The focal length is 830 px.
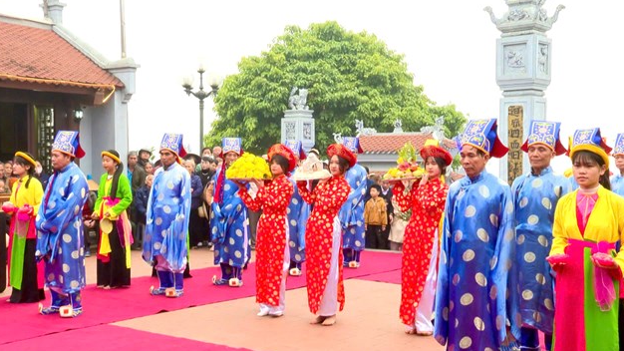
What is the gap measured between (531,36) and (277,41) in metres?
24.1

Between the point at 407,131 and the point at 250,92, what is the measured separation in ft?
22.3

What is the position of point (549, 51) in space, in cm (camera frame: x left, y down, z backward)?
(-395, -206, -1372)

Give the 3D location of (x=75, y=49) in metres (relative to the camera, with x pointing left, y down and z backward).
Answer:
(4.72, -2.52, -16.45)

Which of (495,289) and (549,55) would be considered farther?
(549,55)

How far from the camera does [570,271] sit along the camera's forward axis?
479cm

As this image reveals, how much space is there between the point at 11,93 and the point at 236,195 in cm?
698

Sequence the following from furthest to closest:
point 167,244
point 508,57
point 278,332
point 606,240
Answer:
point 508,57, point 167,244, point 278,332, point 606,240

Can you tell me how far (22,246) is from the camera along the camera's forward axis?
27.2ft

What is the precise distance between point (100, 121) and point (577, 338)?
42.5 ft

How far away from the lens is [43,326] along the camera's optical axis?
276 inches

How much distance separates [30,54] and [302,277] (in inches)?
308

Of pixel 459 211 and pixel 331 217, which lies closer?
pixel 459 211

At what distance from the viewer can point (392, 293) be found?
903 cm

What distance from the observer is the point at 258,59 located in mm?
35586

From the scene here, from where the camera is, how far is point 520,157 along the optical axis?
44.8 ft

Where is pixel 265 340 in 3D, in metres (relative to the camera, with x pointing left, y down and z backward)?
(0.37, 1.31, -6.56)

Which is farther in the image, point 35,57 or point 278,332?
point 35,57

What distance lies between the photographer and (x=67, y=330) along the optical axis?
22.5 ft

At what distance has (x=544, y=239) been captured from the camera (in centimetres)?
576

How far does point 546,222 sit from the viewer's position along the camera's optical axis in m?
5.79

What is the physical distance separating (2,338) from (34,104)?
9.13m

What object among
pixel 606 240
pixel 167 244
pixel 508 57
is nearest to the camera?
pixel 606 240
